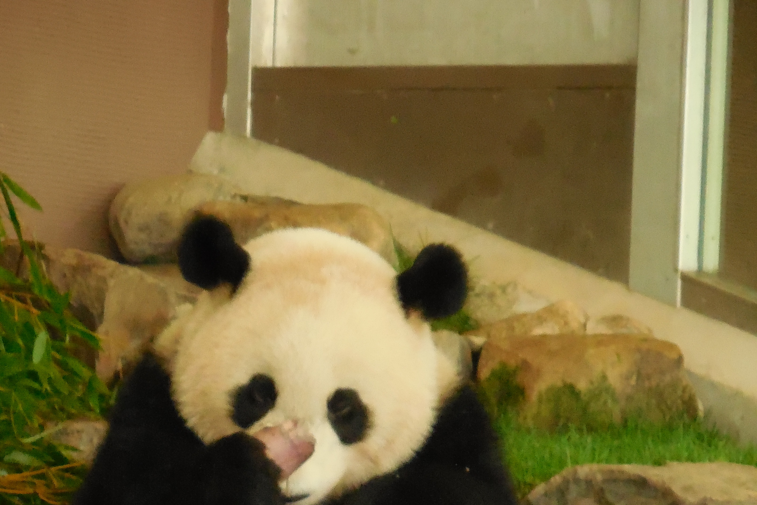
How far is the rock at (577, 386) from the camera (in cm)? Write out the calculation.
Edges: (478, 384), (687, 377)
Actual size ≈ 33.4 cm
Apparent size = √((687 − 478)² + (384 − 377)²) = 209 px
Focal length ≈ 6920 px
Distance = focal length × actual size ÷ apparent size = 6920 × 33.4 ÷ 209 = 1105.9 cm
